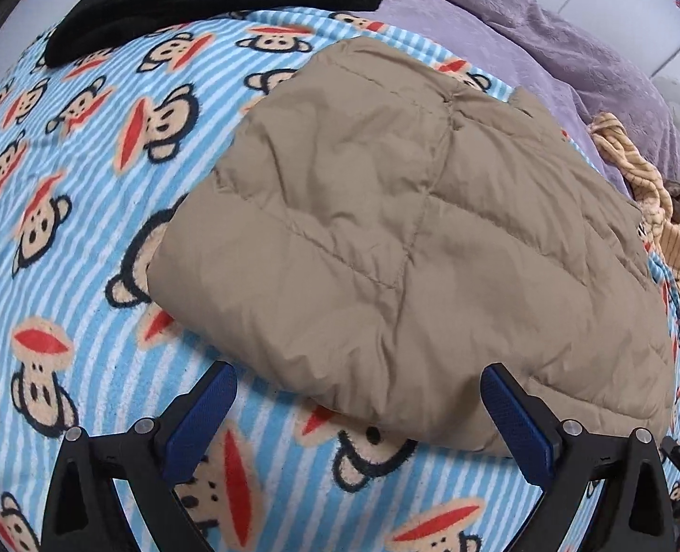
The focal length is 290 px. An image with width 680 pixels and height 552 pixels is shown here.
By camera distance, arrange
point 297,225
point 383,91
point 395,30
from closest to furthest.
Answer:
point 297,225
point 383,91
point 395,30

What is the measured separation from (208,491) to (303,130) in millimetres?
204

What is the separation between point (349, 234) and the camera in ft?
0.453

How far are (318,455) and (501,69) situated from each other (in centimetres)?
56.1

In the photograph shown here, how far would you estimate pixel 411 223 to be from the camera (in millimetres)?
142

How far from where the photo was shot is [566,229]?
0.141 metres

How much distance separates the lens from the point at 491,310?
0.124m

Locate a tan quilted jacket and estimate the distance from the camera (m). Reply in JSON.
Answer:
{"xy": [401, 231], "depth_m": 0.141}

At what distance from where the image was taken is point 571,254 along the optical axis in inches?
5.39

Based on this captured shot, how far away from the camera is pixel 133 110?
0.533ft

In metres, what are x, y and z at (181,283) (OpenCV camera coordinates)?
(-0.066, 0.003, 0.109)

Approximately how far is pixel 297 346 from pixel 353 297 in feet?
0.109

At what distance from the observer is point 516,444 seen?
2.73 inches

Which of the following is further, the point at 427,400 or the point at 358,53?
the point at 358,53

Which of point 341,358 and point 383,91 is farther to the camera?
point 383,91

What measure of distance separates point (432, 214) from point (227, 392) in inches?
4.98

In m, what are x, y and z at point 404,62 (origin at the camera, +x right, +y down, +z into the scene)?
(0.047, -0.168, 0.182)

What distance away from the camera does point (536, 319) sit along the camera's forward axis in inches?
4.77

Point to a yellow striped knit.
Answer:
[639, 178]

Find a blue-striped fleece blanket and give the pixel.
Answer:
[93,221]

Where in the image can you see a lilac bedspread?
(567, 51)
